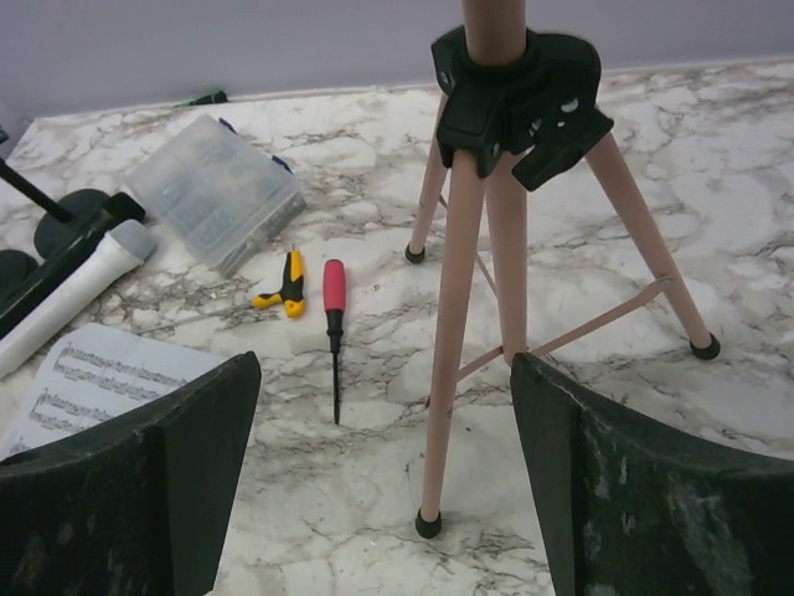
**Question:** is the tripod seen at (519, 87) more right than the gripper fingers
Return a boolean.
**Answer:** true

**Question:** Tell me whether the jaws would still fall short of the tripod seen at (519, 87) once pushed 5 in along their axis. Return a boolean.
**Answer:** false

